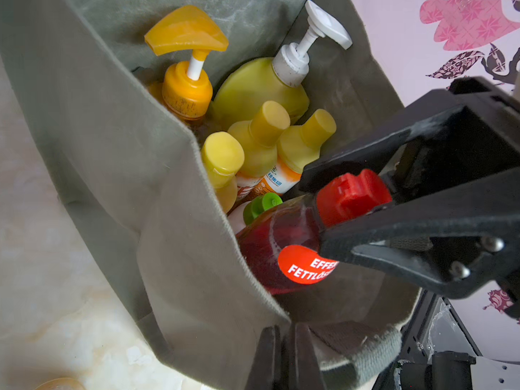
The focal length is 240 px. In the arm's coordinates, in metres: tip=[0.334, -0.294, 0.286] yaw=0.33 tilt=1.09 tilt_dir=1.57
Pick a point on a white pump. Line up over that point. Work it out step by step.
White pump: pixel (290, 61)
Where the gripper would land: (165, 352)
Offset right in the image ~ 0.025 m
Offset up in the image ~ 0.231 m
Image right, in the arm's axes = (cos(yaw), sin(yaw)) = (cos(0.33), sin(0.33)) = (0.946, 0.324)
Image up, in the arm's axes = (-sin(yaw), cos(yaw)) = (-0.324, 0.946)
Move = offset right * image right + offset up * image up = 0.025 * (0.946, 0.324) + 0.231 * (-0.324, 0.946) = (-0.051, 0.227) m
Target = tip + move = (0.334, -0.294) + (-0.051, 0.227) = (0.283, -0.067) m
Length of the move = sqrt((-0.051)**2 + 0.227**2) = 0.233 m
Lined up already (within 0.02 m)? 0.233 >= 0.02, so no
